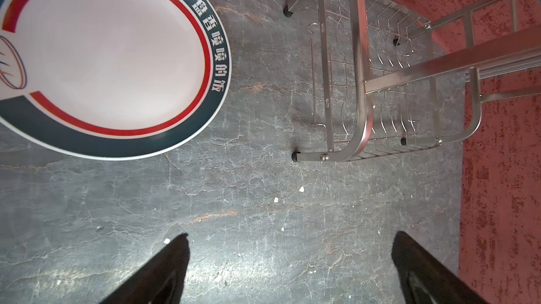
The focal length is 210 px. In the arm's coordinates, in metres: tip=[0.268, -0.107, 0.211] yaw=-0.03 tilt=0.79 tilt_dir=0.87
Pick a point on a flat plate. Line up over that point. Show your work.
Flat plate: pixel (108, 53)
Going straight down, the gripper lands at: (208, 185)
Gap right in the image ≈ -0.104 m
Gap up in the image ≈ 0.129 m
Image right, in the arm's axes = (cos(yaw), sin(yaw)) = (cos(-0.03), sin(-0.03)) = (1.000, -0.030)
Image up, in the arm's axes = (-sin(yaw), cos(yaw)) = (0.030, 1.000)
Move = gap right × image right + gap up × image up = -0.104 × (1.000, -0.030) + 0.129 × (0.030, 1.000) = (-0.100, 0.132) m
Goal = tip + move = (0.268, -0.107) + (-0.100, 0.132) = (0.168, 0.025) m
Distance to move = √((-0.100)² + 0.132²) = 0.166 m
Lined up to begin with (within 0.02 m)? 0.166 ≥ 0.02, so no
